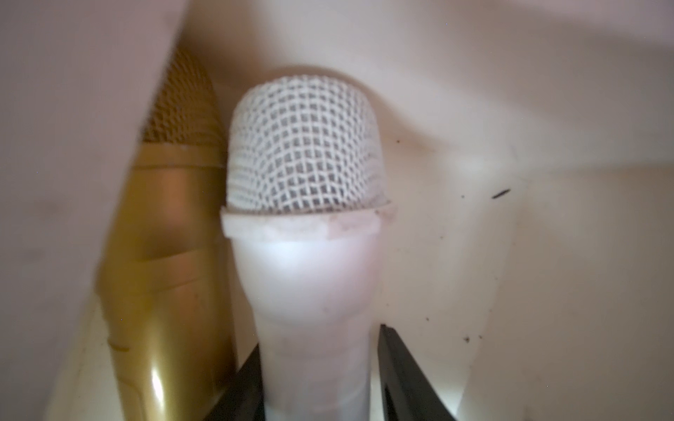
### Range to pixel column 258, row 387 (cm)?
About 6.9 centimetres.

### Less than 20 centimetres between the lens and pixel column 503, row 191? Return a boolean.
True

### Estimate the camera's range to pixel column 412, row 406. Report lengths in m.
About 0.061 metres.

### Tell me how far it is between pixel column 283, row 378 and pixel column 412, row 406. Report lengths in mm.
About 34 millimetres.

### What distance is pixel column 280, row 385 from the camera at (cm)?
About 6.3 centimetres.

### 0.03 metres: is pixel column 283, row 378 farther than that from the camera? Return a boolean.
True

